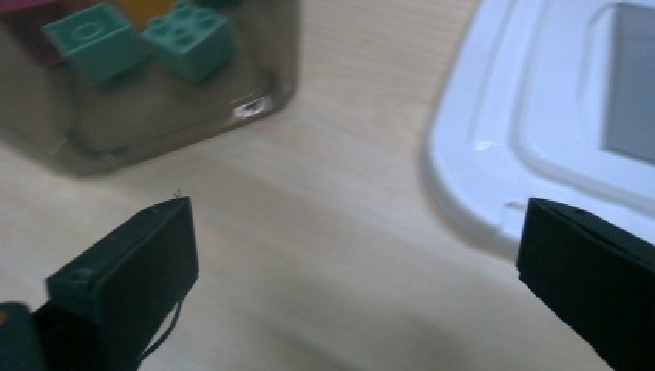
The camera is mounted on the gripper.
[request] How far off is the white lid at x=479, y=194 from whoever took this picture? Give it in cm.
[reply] Its depth is about 13.5 cm.
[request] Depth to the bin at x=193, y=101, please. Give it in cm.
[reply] 17.5 cm.
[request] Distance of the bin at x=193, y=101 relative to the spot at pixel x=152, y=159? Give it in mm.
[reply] Roughly 38 mm.
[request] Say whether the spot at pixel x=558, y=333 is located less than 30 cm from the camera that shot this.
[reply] Yep
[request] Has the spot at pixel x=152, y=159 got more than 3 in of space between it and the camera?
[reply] Yep
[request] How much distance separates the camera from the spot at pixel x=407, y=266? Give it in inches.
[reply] The spot at pixel x=407, y=266 sits about 5.2 in away.
